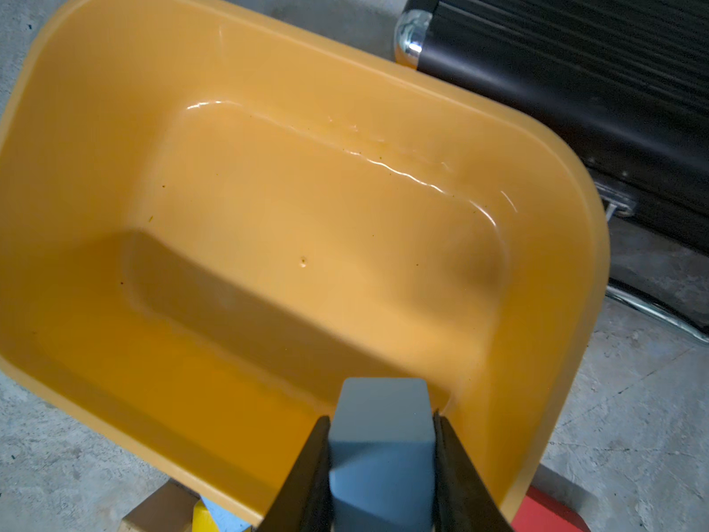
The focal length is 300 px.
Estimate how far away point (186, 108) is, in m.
0.18
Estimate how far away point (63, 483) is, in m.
0.19
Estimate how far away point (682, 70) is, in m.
0.10
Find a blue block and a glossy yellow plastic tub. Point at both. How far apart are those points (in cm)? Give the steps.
Blue block: at (380, 431), depth ≈ 7.9 cm
Glossy yellow plastic tub: at (259, 218), depth ≈ 17.7 cm
Difference in the image plane ≈ 9.7 cm
Depth difference = 17.7 − 7.9 = 9.8 cm
Total distance = √(difference in the image plane² + depth difference²) = √(9.7² + 9.8²) = 13.8 cm
